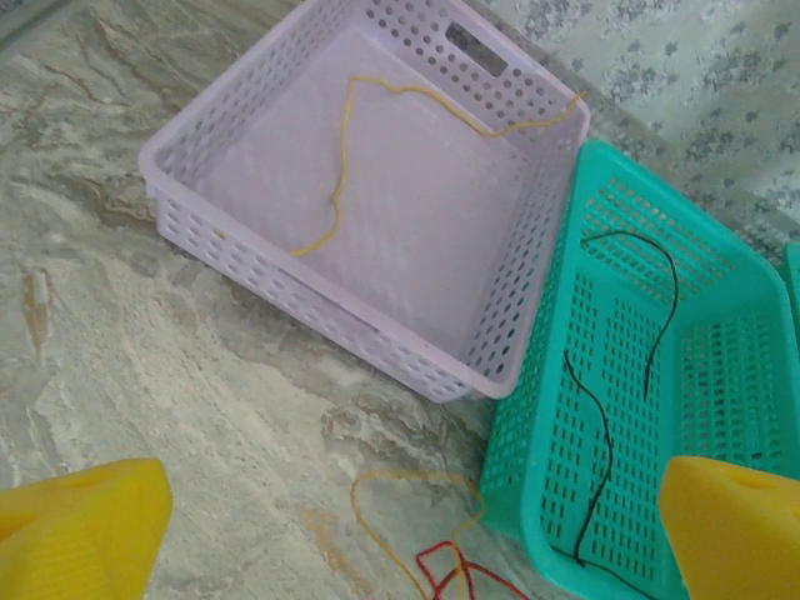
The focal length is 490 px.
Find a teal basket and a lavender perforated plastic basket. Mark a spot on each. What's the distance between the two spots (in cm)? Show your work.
Teal basket: at (723, 400), depth: about 44.9 cm
Lavender perforated plastic basket: at (426, 284), depth: about 40.8 cm
Gap across the image: about 29.5 cm
Depth gap = 44.9 - 40.8 = 4.1 cm
Straight-line distance = sqrt(gap across the image^2 + depth gap^2) = sqrt(29.5^2 + 4.1^2) = 29.8 cm
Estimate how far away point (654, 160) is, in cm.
57.2
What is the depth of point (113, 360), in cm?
28.7
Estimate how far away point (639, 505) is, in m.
0.418
